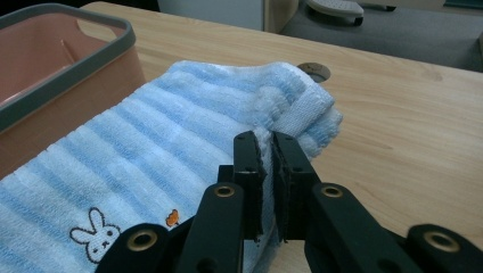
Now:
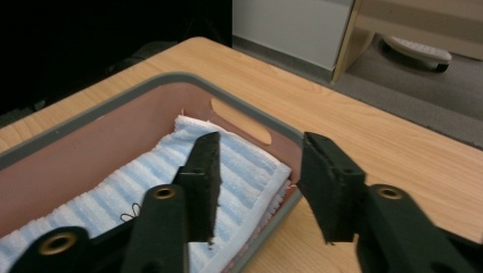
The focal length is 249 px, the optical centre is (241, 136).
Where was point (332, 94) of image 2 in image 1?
[203, 23]
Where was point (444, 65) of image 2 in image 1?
[360, 18]
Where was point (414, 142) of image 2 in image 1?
[257, 42]
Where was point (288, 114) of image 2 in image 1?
[164, 40]
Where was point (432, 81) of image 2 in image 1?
[351, 33]
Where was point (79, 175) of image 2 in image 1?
out of view
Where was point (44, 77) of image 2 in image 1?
out of view
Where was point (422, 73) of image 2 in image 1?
[342, 28]
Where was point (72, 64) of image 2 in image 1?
out of view
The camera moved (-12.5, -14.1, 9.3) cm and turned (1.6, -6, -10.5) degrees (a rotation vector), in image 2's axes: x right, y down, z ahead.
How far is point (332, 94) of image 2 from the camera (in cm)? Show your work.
Same point in image 1: (203, 23)
Lens distortion: small
Corrected for the turn = (203, 23) rotated by (-1.6, 6, 10.5) degrees = (250, 29)
Parallax in x = 250 - 332 = -82 px
Pixels from centre = 250 - 241 = 9 px
Depth = (focal length * move right - pixels from centre * move ahead) / parallax = (249 * (-12.5) - 9 * 9.3) / (-82) = (-3112.5 - 83.7) / (-82) = -3196.2 / (-82) = 39.0 cm
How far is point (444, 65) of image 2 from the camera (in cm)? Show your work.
Same point in image 1: (360, 18)
Lens distortion: small
Corrected for the turn = (360, 18) rotated by (-1.6, 6, 10.5) degrees = (412, 46)
Parallax in x = 412 - 444 = -32 px
Pixels from centre = 412 - 241 = 171 px
Depth = (focal length * move right - pixels from centre * move ahead) / parallax = (249 * (-12.5) - 171 * 9.3) / (-32) = (-3112.5 - 1590.3) / (-32) = -4702.8 / (-32) = 147.0 cm
